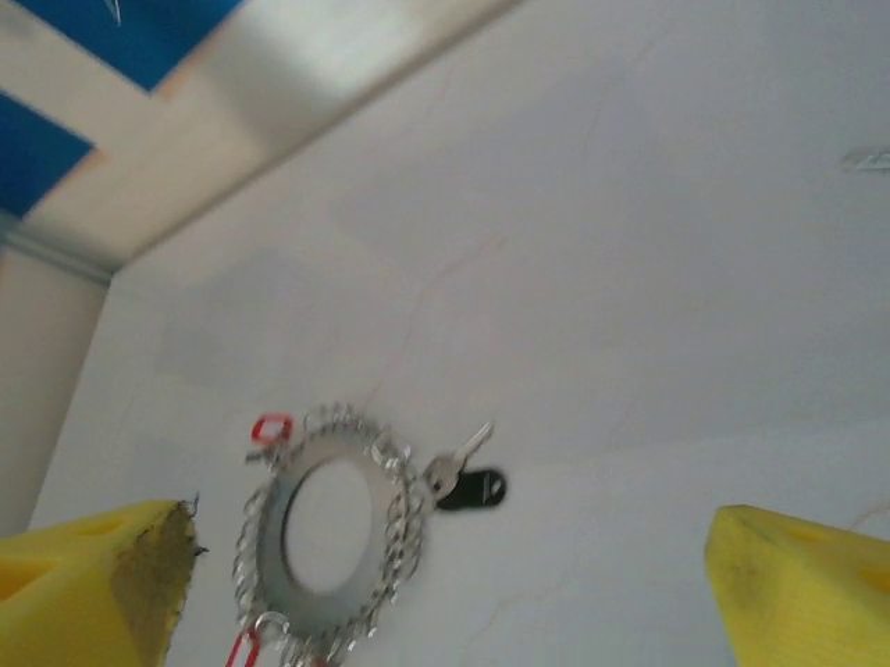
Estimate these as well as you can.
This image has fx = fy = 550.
Horizontally, the dark key at (470, 487) is offset from the gripper to the right.
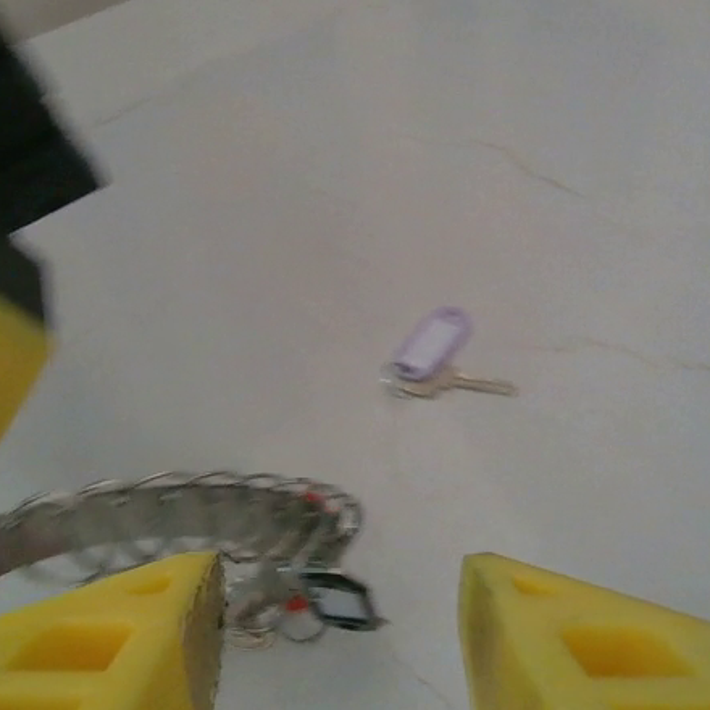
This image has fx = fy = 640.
Horizontally, the small lilac-tagged key at (431, 352) is offset from the gripper to the right.
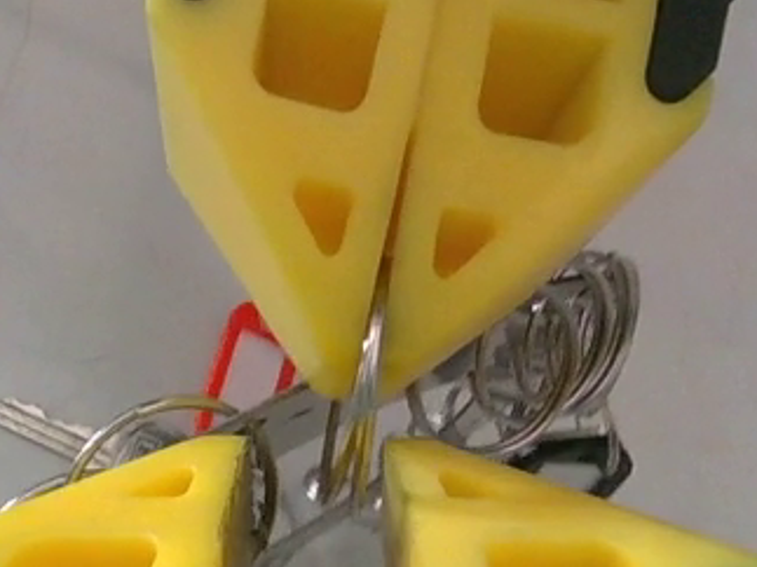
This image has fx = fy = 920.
Horizontally, the red tag at (237, 343) is offset from the gripper to the left.
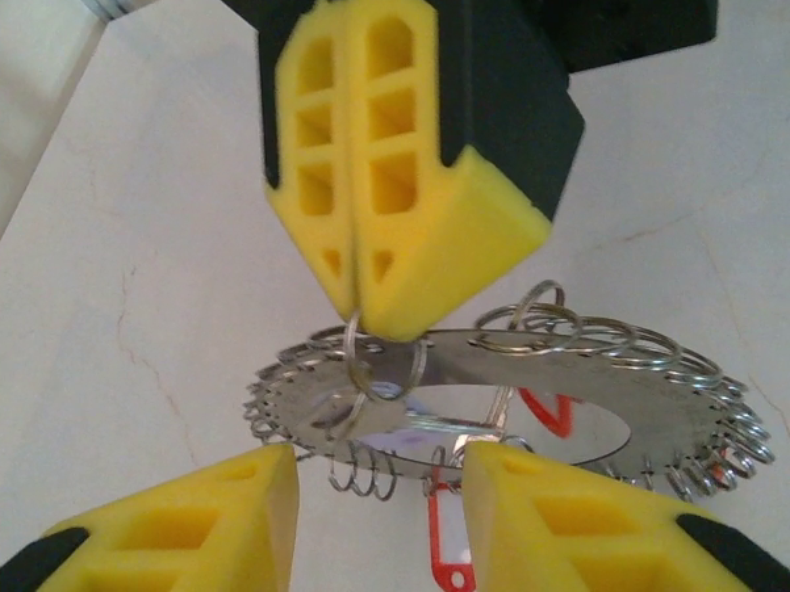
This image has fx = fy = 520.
Horizontally, the keys at (446, 555) is offset from the gripper to the right.
